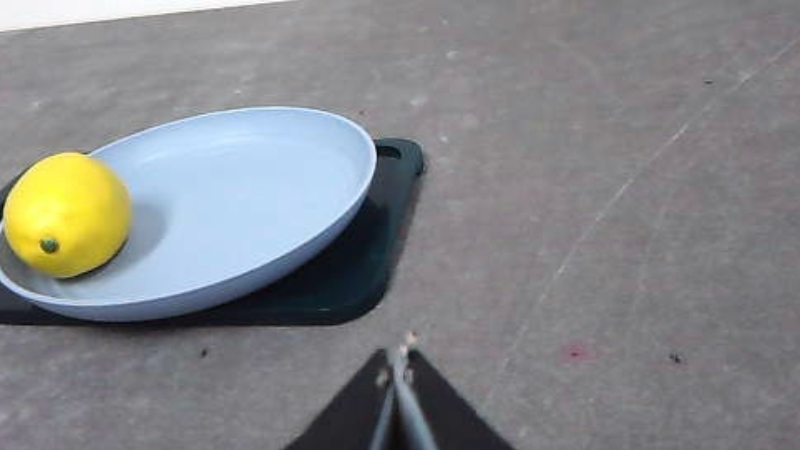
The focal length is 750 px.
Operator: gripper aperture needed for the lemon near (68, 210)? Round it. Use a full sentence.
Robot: Measured across, the lemon near (68, 210) comes to 6 cm.
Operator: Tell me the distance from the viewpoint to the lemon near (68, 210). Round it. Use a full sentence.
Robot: Looking through the camera, the lemon near (68, 210) is about 35 cm away.
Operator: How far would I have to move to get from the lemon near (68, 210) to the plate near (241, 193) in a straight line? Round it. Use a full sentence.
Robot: The plate near (241, 193) lies at a distance from the lemon near (68, 210) of about 10 cm.
